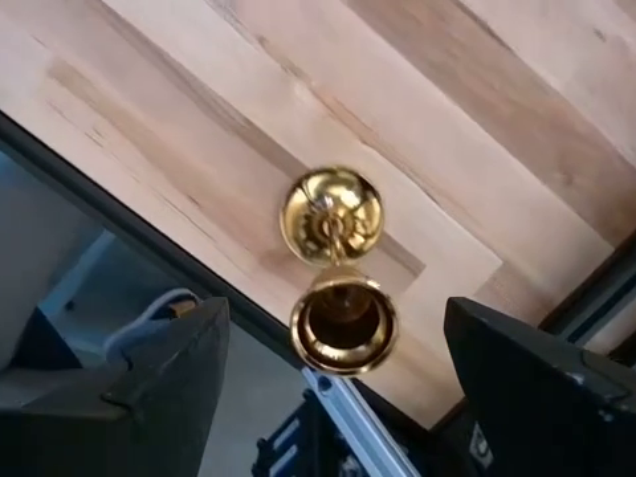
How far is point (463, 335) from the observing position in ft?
0.320

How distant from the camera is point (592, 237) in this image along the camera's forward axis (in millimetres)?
286

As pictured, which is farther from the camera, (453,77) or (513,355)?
(453,77)

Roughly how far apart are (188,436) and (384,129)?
228mm

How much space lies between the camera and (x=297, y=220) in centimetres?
27.8

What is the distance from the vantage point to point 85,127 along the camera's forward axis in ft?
0.883

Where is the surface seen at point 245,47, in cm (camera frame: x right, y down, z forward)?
(-4.4, -11.6, 25.7)

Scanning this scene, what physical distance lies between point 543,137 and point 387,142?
97 mm

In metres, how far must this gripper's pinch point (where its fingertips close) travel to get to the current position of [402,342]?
0.211

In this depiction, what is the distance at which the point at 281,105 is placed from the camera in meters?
0.266

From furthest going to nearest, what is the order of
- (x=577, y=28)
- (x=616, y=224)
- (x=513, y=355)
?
(x=616, y=224)
(x=577, y=28)
(x=513, y=355)

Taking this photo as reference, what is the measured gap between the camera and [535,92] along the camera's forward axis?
0.263 meters

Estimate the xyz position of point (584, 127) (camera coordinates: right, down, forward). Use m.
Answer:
(0.165, -0.069, 0.269)

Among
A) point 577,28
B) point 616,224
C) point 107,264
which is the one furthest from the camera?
point 107,264

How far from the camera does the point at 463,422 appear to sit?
1.005ft

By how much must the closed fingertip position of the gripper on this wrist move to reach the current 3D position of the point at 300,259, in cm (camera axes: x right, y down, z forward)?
(-1.9, -0.5, 17.9)

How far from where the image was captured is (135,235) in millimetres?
285

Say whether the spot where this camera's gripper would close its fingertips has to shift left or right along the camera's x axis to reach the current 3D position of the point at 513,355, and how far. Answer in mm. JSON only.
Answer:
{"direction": "right", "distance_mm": 28}

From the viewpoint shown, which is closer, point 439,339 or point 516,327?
point 516,327

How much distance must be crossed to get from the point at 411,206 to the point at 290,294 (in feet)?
0.331

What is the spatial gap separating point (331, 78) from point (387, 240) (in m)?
0.109

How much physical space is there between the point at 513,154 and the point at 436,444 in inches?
8.31

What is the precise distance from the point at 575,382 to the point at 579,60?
26.0 centimetres

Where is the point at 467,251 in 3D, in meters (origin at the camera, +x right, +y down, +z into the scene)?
(0.099, 0.008, 0.289)

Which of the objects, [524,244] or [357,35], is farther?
[524,244]

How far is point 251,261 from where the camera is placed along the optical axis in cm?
29.1

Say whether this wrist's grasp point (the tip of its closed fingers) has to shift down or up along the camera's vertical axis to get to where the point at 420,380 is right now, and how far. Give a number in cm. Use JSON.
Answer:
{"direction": "down", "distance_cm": 8.5}
